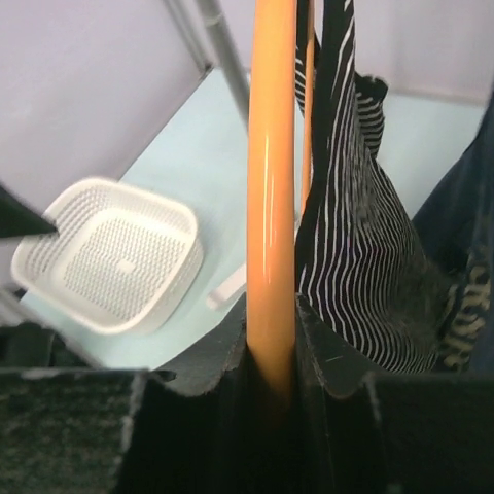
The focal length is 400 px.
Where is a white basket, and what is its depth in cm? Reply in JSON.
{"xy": [119, 268], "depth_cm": 75.2}
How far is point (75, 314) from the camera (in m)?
0.626
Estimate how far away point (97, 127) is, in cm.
88.3
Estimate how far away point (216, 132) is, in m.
0.889
